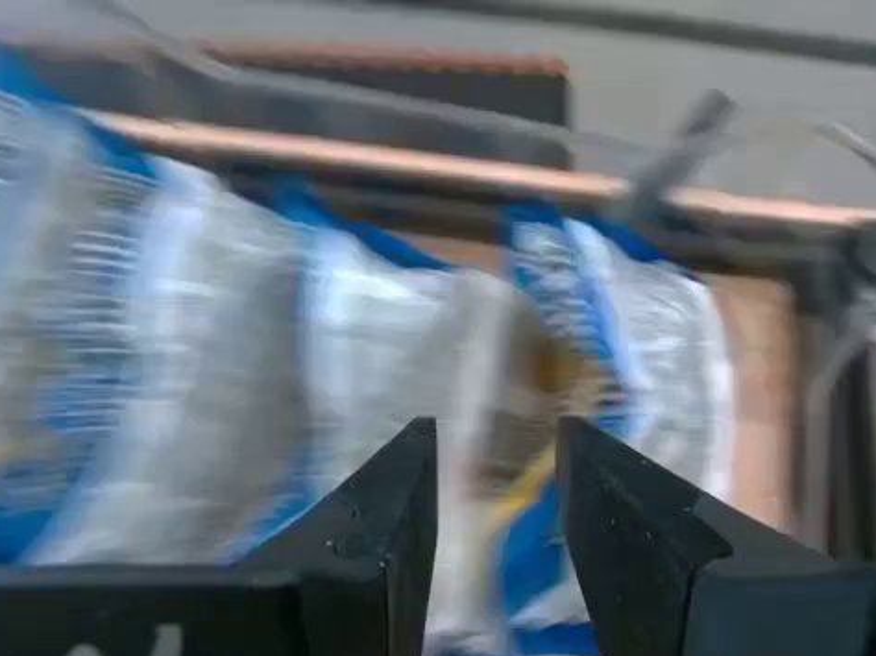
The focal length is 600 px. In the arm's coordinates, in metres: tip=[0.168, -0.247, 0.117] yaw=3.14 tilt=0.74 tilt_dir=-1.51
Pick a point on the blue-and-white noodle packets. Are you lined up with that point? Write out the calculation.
Blue-and-white noodle packets: at (230, 352)
Spot straight below the gripper: (495, 490)
Gap right in the image ≈ -0.074 m
Gap up in the image ≈ 0.035 m
Image right, in the arm's axes = (cos(yaw), sin(yaw)) = (cos(3.14), sin(3.14)) = (-1.000, 0.002)
Image up, in the arm's axes = (-sin(yaw), cos(yaw)) = (-0.002, -1.000)
Move = gap right × image right + gap up × image up = -0.074 × (-1.000, 0.002) + 0.035 × (-0.002, -1.000) = (0.074, -0.035) m
New position = tip + move = (0.168, -0.247) + (0.074, -0.035) = (0.242, -0.282) m
Distance to move = √(0.074² + (-0.035)²) = 0.082 m
Lined up (within 0.02 m)? 0.082 ≥ 0.02, so no
